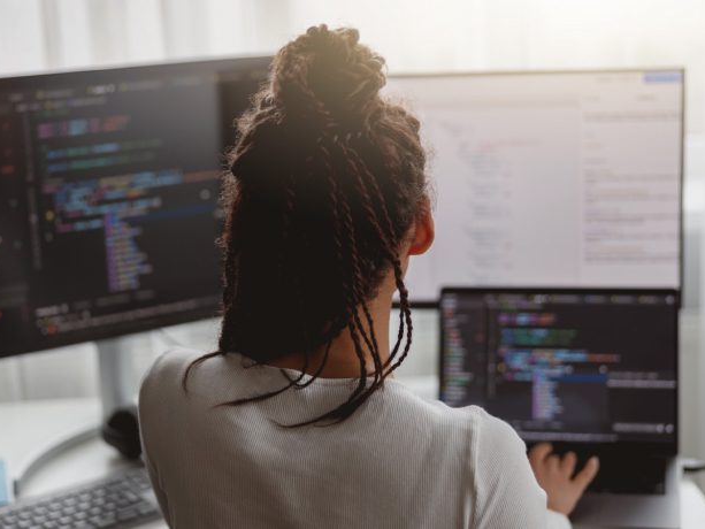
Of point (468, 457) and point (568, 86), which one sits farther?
point (568, 86)

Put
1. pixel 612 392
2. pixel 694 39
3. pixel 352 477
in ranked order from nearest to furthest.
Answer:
pixel 352 477
pixel 612 392
pixel 694 39

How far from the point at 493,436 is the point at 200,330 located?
1127mm

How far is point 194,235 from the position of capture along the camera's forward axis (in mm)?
1463

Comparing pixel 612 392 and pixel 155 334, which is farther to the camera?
pixel 155 334

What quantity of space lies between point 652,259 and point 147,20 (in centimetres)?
92

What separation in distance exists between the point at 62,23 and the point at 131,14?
0.12 m

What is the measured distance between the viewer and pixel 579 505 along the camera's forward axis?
4.09 ft

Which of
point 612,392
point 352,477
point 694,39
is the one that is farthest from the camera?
point 694,39

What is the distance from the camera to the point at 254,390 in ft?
2.85

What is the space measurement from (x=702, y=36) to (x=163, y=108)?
91 centimetres

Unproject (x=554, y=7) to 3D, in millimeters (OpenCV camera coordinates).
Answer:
(337, -428, 1722)

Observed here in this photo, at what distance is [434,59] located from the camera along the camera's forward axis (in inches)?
69.4

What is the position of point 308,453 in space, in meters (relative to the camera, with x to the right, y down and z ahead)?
(-0.03, 0.15, 0.82)

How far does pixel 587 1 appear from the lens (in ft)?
5.66

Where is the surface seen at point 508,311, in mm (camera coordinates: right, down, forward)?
(206, 61, 1365)

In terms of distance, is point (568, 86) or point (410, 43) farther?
point (410, 43)

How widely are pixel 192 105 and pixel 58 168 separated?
209mm

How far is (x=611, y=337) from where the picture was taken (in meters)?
1.35

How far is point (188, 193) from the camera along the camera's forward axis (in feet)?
4.75

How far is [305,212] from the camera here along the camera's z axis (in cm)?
83

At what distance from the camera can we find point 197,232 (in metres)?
1.46

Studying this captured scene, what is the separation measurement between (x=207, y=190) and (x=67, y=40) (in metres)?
0.49
